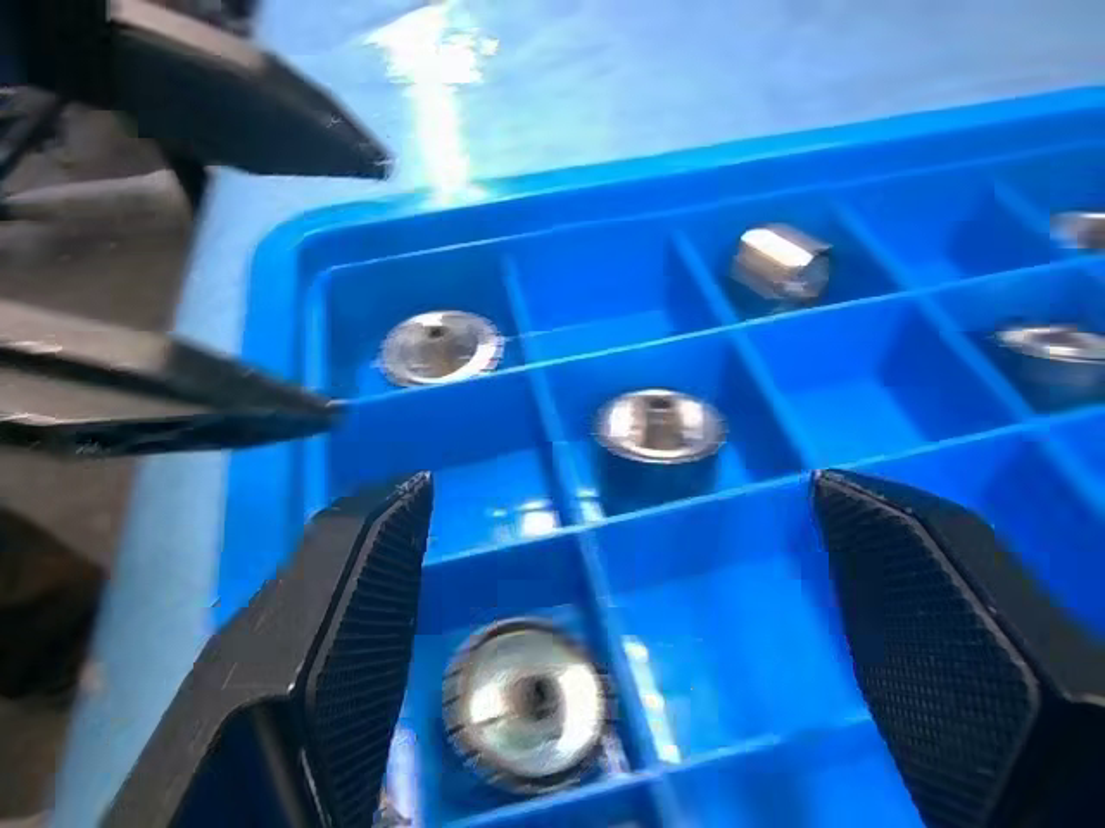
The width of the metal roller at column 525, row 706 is 0.035 m.
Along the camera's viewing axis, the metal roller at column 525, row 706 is 0.142 m out.
